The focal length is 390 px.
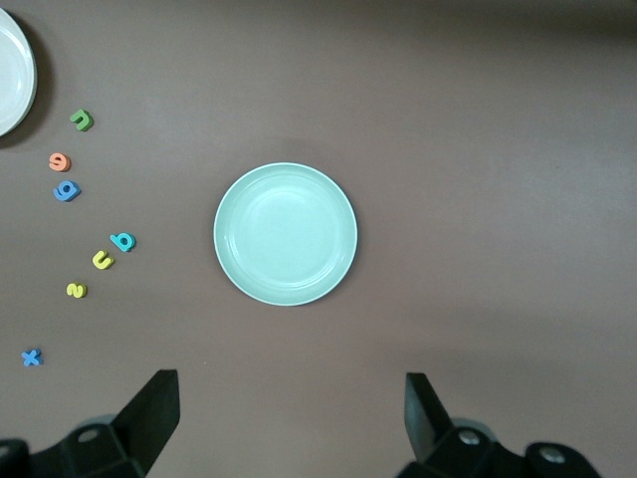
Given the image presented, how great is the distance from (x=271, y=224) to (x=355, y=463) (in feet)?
1.271

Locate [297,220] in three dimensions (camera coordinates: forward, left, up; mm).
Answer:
(547, 34, 28)

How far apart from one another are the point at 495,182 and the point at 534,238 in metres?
0.097

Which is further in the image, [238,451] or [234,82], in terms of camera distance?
[238,451]

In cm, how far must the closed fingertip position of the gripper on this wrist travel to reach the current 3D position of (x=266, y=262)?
39.7

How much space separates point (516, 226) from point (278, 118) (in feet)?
1.204

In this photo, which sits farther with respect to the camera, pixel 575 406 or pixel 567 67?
pixel 575 406

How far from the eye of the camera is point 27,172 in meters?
0.567

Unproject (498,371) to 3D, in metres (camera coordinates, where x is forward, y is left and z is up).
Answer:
(0.560, -0.259, -0.192)

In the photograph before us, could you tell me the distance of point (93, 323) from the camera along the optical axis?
58.8 cm

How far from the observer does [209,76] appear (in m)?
0.538

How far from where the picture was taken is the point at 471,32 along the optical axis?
514mm

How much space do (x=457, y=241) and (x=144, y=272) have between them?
460mm

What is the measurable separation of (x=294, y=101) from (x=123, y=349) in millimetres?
452

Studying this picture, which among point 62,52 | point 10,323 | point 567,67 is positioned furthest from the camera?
point 10,323

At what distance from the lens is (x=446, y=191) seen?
538mm

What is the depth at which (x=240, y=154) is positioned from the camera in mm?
548

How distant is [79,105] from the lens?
55.2cm

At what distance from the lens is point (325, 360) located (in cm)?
57.3

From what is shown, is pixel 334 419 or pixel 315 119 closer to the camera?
pixel 315 119

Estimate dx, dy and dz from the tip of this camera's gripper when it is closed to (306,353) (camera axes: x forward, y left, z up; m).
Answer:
(0.410, 0.012, -0.108)

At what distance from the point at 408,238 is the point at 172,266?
348mm

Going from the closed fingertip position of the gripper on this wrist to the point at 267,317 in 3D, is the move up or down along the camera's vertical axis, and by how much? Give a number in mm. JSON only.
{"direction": "down", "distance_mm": 54}

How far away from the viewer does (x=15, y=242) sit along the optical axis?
0.580 metres

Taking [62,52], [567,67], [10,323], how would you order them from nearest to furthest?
[567,67] < [62,52] < [10,323]

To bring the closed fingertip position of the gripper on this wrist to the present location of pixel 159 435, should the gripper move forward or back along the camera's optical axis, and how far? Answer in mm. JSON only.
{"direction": "back", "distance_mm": 32}

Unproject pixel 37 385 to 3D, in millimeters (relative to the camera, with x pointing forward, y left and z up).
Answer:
(604, 449, -230)
